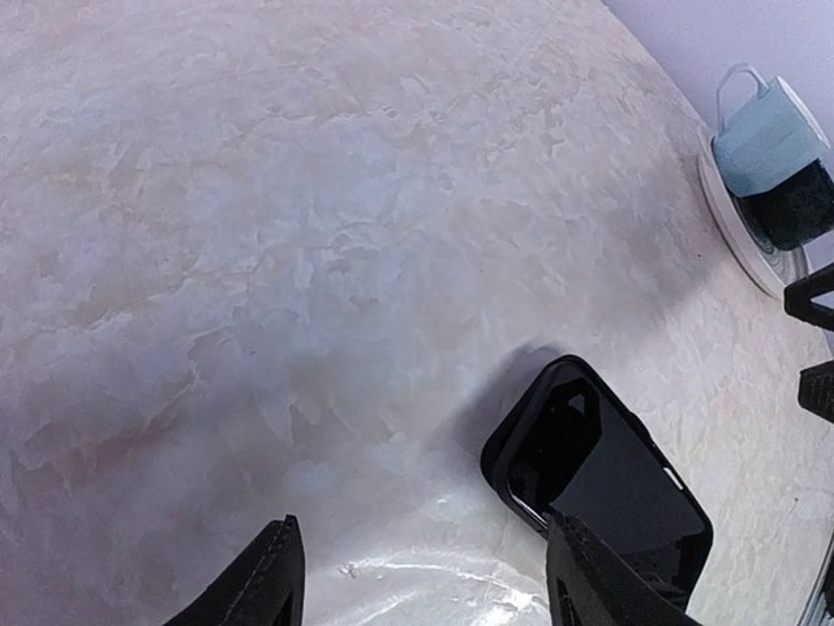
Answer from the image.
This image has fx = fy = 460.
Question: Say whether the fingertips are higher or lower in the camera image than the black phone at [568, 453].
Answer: lower

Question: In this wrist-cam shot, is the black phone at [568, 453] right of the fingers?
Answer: yes

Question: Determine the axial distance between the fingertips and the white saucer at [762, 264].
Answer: about 0.235 m

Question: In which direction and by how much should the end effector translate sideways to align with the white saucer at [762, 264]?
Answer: right 0.292 m

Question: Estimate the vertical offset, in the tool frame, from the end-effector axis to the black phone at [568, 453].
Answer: down 0.051 m

